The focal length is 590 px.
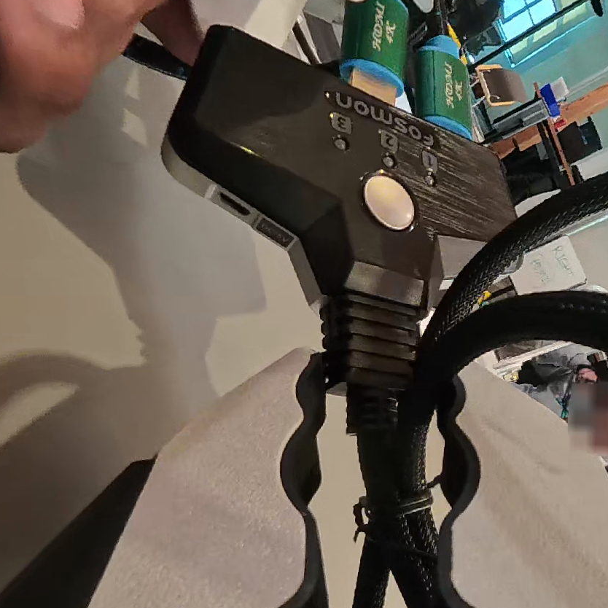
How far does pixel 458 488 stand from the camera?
9.5 cm

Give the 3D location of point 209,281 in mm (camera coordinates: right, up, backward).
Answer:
(-28, 5, -201)

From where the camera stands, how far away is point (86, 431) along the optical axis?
0.139 meters

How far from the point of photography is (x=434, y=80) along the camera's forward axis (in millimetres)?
185

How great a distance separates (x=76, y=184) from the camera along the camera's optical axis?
0.566ft

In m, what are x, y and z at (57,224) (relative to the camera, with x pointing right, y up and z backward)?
(-0.059, 0.017, -0.161)

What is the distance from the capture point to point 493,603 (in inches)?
2.50

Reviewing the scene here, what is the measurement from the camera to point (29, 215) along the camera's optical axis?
0.155 metres

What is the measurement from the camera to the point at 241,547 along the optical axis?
3.01 inches

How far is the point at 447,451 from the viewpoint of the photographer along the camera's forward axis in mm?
97

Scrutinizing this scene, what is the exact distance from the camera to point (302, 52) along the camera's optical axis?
1.236 ft
